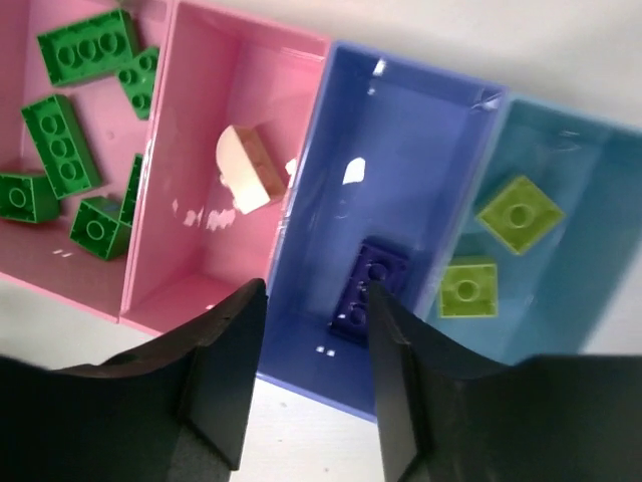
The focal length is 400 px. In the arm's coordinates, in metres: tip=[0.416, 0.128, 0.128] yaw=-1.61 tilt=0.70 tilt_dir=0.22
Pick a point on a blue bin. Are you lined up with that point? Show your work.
Blue bin: pixel (402, 128)
Spot straight below the gripper: (357, 236)
Offset right in the picture ≈ 0.026 m
Offset up in the picture ≈ 0.066 m
Picture right, in the arm's axes = (cos(yaw), sin(yaw)) = (cos(-1.61), sin(-1.61)) = (-0.039, -0.999)
Picture up, in the arm's axes = (-sin(yaw), cos(yaw)) = (0.999, -0.039)
Move = offset right × picture right + offset up × picture up = 0.026 × (-0.039, -0.999) + 0.066 × (0.999, -0.039) = (0.065, -0.029) m
Goal = tip + move = (0.416, 0.128) + (0.065, -0.029) = (0.481, 0.099) m
Distance to move = √(0.065² + (-0.029)²) = 0.071 m
Lined up (within 0.02 m)? 0.071 ≥ 0.02, so no
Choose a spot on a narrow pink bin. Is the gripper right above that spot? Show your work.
Narrow pink bin: pixel (237, 69)
Spot straight below the gripper: (357, 236)
Offset right in the picture ≈ -0.074 m
Offset up in the picture ≈ 0.102 m
Picture right, in the arm's axes = (cos(yaw), sin(yaw)) = (cos(-1.61), sin(-1.61)) = (-0.039, -0.999)
Picture up, in the arm's axes = (-sin(yaw), cos(yaw)) = (0.999, -0.039)
Move = offset right × picture right + offset up × picture up = -0.074 × (-0.039, -0.999) + 0.102 × (0.999, -0.039) = (0.105, 0.070) m
Goal = tip + move = (0.416, 0.128) + (0.105, 0.070) = (0.521, 0.198) m
Distance to move = √(0.105² + 0.070²) = 0.126 m
Lined up (within 0.02 m)? 0.126 ≥ 0.02, so no
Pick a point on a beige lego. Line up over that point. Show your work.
Beige lego: pixel (248, 173)
Spot straight below the gripper: (357, 236)
Offset right in the picture ≈ -0.057 m
Offset up in the picture ≈ 0.040 m
Picture right, in the arm's axes = (cos(yaw), sin(yaw)) = (cos(-1.61), sin(-1.61)) = (-0.039, -0.999)
Picture up, in the arm's axes = (-sin(yaw), cos(yaw)) = (0.999, -0.039)
Move = offset right × picture right + offset up × picture up = -0.057 × (-0.039, -0.999) + 0.040 × (0.999, -0.039) = (0.042, 0.055) m
Goal = tip + move = (0.416, 0.128) + (0.042, 0.055) = (0.458, 0.183) m
Distance to move = √(0.042² + 0.055²) = 0.069 m
Lined up before the move (within 0.02 m)? 0.069 ≥ 0.02, so no
